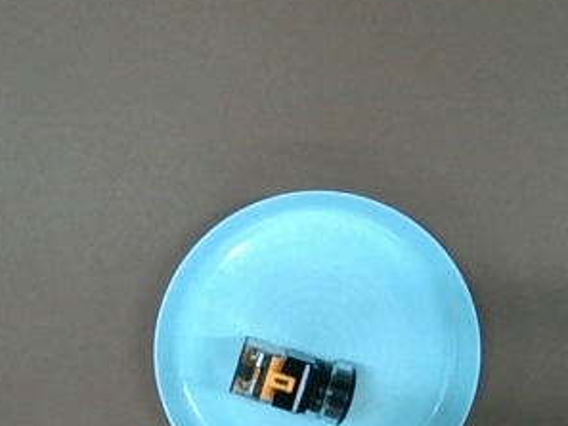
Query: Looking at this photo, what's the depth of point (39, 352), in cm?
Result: 43.4 centimetres
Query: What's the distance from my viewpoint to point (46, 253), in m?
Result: 0.436 metres
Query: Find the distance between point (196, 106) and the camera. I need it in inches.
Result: 17.3 inches
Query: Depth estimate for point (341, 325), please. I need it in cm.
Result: 43.2 centimetres
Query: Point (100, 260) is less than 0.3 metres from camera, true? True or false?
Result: False
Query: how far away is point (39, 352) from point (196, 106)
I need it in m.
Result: 0.173 metres
